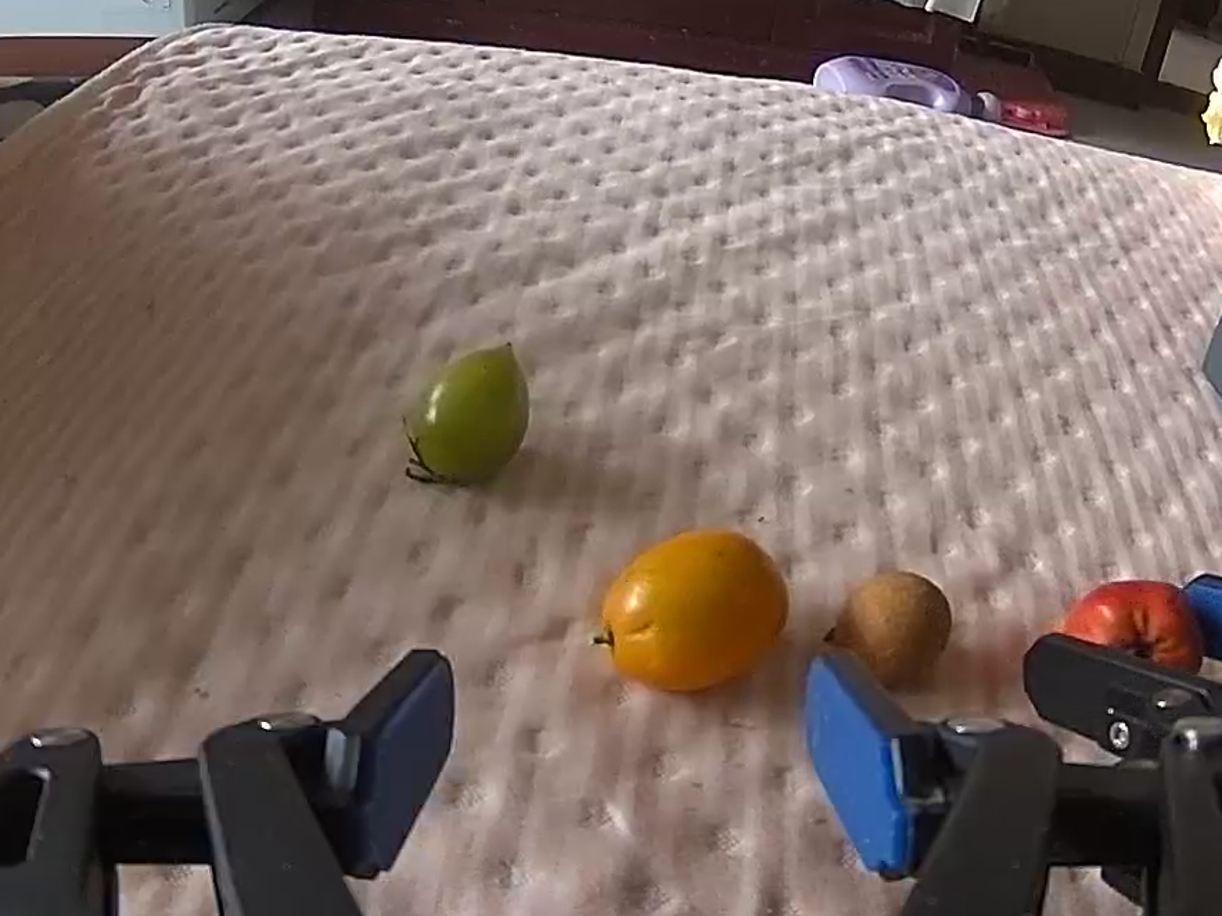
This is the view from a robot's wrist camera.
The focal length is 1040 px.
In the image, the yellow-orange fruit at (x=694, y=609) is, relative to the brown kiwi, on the left.
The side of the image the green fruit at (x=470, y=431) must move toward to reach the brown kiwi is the right.
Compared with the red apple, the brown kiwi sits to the left in the photo.
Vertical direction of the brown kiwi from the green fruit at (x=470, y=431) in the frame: down
